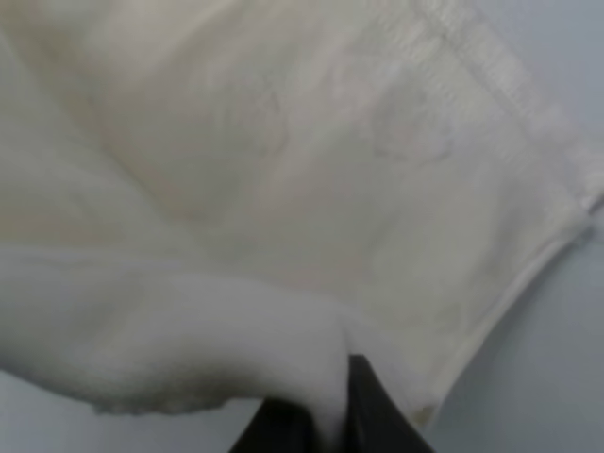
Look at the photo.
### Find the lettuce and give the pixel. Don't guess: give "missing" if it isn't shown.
missing

### please estimate depth for the towel @ x=283, y=189
In cm, please. Leave out the unit. Don't guess: give "missing" if it isn't shown.
21.2

